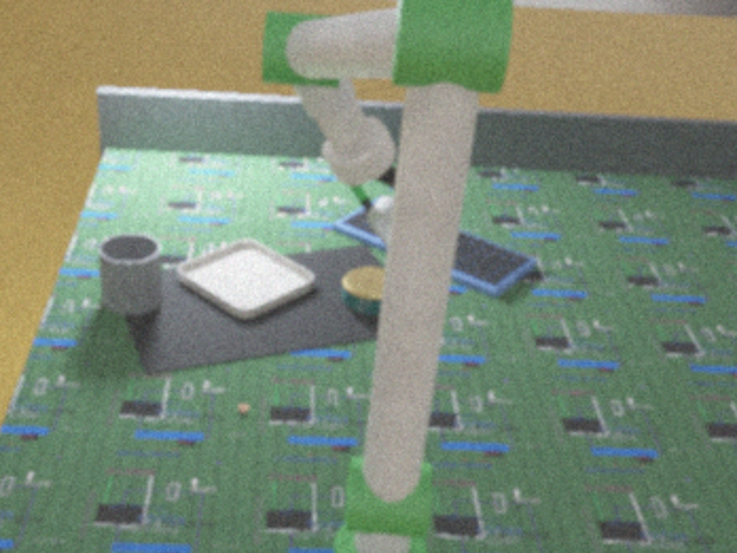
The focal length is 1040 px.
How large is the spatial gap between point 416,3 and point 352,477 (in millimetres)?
458

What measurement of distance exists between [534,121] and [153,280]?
819 millimetres

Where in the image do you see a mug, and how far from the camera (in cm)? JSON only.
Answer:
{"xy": [130, 280], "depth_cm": 138.0}

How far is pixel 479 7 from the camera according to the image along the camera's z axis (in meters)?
0.724

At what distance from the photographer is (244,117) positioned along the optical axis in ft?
6.078

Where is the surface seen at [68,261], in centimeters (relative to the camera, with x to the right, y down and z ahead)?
(-44.4, -2.2, 151.9)

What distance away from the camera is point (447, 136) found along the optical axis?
76.7 centimetres

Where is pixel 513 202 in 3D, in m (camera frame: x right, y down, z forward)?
(0.251, -0.129, 1.818)

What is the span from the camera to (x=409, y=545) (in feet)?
3.406

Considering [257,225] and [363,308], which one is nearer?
[363,308]

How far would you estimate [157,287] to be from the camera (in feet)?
4.648

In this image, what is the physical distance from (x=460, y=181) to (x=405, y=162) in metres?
0.045

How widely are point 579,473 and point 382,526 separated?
1.083 ft

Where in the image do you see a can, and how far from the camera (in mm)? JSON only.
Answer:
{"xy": [365, 291], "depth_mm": 1448}

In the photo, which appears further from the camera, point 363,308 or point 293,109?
point 293,109

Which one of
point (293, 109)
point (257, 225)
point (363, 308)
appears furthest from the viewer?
point (293, 109)

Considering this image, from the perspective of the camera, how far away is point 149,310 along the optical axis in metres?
1.418

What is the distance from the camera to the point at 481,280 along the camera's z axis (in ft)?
5.070

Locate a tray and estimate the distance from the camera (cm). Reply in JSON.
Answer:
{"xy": [246, 278], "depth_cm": 151.1}

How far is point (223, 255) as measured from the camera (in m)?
1.563
